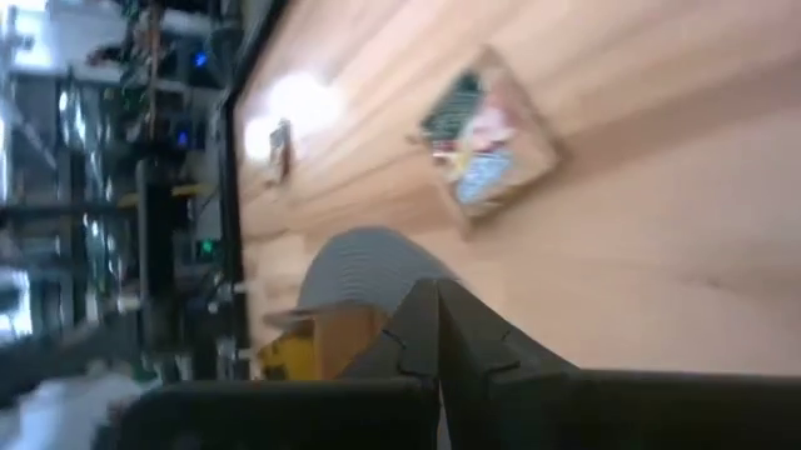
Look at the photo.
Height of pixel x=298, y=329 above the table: 0.062 m.
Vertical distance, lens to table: 0.142 m.
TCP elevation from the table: 0.076 m.
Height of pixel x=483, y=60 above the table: 0.000 m.
